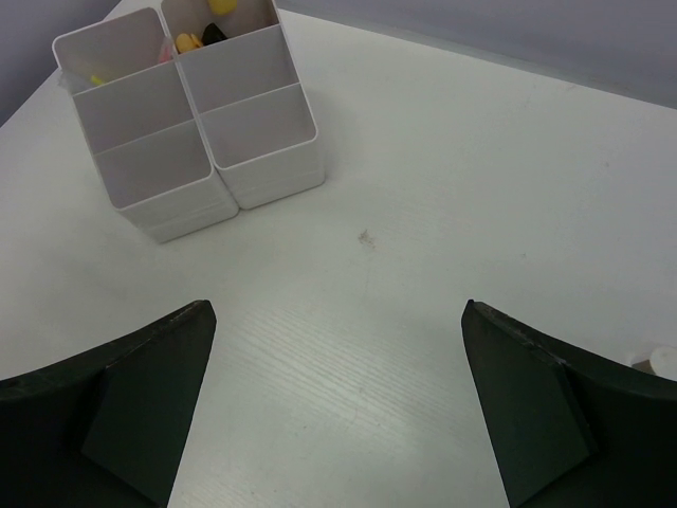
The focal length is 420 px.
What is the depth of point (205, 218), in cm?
40.1
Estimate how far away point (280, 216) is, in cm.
41.2
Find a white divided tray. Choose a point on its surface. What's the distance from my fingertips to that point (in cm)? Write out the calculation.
Where the fingertips would meet: pixel (335, 310), depth ≈ 14.9 cm
White divided tray: pixel (207, 127), depth ≈ 36.3 cm
Ahead = object depth - fingertip depth = 36.3 - 14.9 = 21.4 cm
Right of the fingertips ≈ -11.1 cm
Down from the fingertips ≈ -13.0 cm
Straight-line distance = √(ahead² + right² + down²) = √(21.4² + (-11.1)² + (-13.0)²) = 27.4 cm
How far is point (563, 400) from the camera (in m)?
0.081
